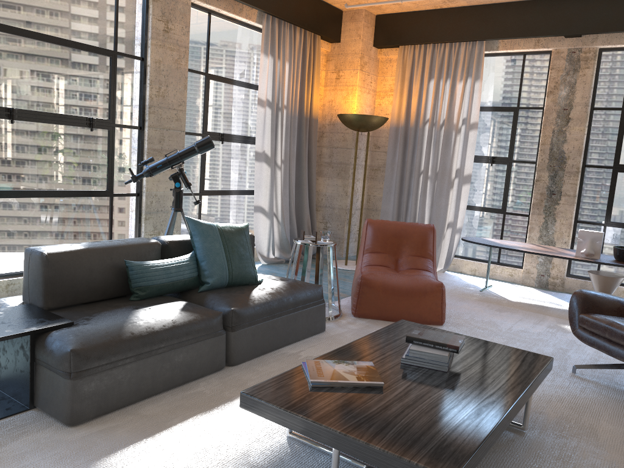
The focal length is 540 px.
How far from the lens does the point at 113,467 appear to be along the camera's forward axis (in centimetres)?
213

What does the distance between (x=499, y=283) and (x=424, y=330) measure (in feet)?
12.8

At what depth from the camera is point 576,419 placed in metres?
2.89

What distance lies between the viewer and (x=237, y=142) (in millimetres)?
6137

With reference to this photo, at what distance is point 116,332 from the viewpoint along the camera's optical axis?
2.62 meters

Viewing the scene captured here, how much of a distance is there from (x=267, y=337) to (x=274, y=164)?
129 inches

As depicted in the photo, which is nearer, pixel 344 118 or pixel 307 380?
pixel 307 380

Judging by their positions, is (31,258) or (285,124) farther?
(285,124)

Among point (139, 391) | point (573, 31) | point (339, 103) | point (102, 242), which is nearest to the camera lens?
point (139, 391)

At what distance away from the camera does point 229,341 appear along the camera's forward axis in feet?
10.5

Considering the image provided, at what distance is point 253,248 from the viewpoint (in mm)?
4096

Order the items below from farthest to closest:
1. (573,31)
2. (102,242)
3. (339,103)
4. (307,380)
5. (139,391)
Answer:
(339,103), (573,31), (102,242), (139,391), (307,380)

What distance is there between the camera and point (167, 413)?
261 centimetres

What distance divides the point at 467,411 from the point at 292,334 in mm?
1698

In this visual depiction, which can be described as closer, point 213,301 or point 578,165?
point 213,301

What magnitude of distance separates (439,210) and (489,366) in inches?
162

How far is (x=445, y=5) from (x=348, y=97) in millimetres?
1584

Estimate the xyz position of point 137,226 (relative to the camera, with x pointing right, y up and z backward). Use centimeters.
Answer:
(-167, 7, -517)

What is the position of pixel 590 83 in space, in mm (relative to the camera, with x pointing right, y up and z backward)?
(3016, 1629, -5860)

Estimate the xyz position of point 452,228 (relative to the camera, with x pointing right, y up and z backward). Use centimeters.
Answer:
(172, 7, -662)

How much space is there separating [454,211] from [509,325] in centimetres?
236

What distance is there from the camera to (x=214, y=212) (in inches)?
236

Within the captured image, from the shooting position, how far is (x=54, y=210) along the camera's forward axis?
4.48 m
